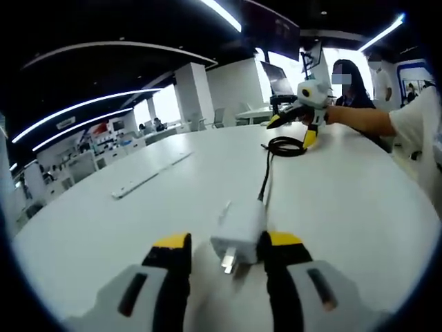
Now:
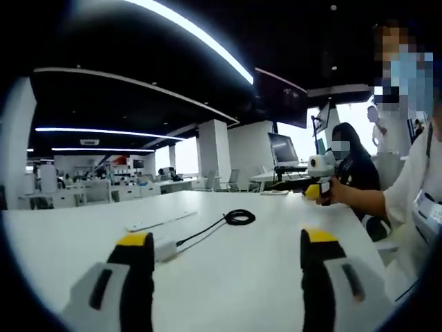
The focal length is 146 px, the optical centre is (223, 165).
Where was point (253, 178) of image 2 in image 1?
[240, 115]
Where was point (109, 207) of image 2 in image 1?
[96, 177]
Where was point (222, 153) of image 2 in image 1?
[203, 95]
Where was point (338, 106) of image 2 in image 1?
[325, 49]
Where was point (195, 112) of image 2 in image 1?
[170, 59]
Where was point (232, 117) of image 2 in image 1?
[210, 59]
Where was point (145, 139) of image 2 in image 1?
[121, 99]
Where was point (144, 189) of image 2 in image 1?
[129, 147]
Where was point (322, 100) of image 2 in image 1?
[308, 41]
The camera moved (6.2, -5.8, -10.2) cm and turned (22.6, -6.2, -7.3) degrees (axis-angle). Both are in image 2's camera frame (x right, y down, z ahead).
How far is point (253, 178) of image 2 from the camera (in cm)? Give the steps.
Match in image 1: (240, 115)
Lens distortion: small
With the camera's turn undone = (240, 115) rotated by (-22.6, 6.2, 7.3) degrees = (258, 177)
Disparity in x = 258 - 253 = 5 px, too small to triangulate
Depth by eye ≈ 244.1 cm
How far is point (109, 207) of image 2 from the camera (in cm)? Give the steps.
Match in image 1: (96, 177)
Lens distortion: too large to triangulate
Depth by eye ≈ 60.7 cm
